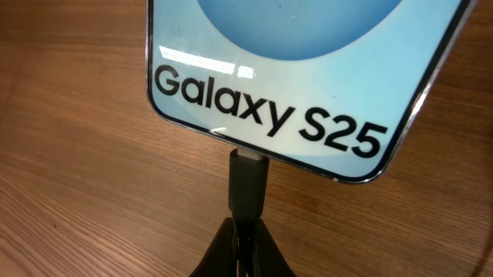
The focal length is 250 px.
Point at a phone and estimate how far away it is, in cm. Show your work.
Location: (296, 77)
Endpoints: (148, 91), (428, 91)
Size in the image = 428 − 148 = 280 px
True size ≈ 7.2 cm
Distance from the camera = focal length × true size ÷ size in the image = 250 × 7.2 ÷ 280 = 6.4 cm
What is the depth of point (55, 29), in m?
0.441
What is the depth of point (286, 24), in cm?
5.8
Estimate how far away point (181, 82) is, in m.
0.071
